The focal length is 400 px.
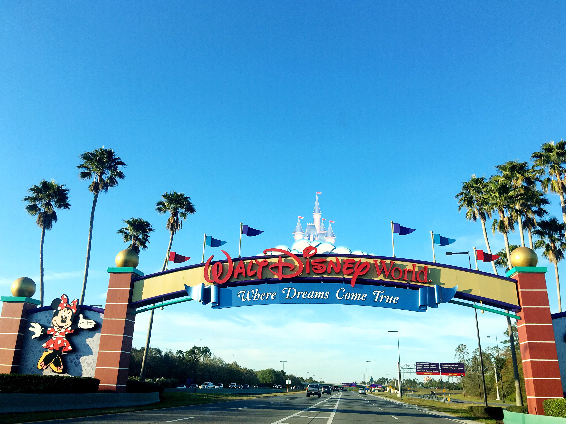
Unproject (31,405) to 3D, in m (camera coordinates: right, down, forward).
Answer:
(-11.23, 8.66, 17.95)

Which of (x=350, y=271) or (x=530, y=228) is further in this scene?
(x=530, y=228)

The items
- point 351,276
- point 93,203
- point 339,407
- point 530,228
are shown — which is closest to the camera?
point 351,276

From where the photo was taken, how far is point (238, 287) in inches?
1066

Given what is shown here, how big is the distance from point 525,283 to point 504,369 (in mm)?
68597

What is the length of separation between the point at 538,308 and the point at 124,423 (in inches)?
863

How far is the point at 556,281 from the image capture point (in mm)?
41281

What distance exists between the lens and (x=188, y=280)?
90.2 ft

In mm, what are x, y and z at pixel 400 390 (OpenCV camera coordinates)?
(20478, 31224, 70125)

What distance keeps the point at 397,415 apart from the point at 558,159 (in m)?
27.5

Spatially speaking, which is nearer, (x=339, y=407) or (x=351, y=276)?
(x=351, y=276)

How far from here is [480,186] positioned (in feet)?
140

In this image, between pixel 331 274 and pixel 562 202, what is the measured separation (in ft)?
83.4

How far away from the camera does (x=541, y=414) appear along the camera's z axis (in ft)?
68.0

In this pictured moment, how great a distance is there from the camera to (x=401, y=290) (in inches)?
1016

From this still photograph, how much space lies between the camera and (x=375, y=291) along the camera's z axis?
26.1 metres

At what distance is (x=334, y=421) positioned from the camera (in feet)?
61.2

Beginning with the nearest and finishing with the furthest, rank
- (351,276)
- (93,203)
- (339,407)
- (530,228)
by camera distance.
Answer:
(351,276), (339,407), (530,228), (93,203)

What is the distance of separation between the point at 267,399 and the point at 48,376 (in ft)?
80.6

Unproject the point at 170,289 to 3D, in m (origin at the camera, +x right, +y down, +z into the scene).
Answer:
(-7.65, 5.26, 27.25)

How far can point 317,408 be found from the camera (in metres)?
28.5

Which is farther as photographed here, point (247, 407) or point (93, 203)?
point (93, 203)

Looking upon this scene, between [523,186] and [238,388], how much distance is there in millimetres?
57396
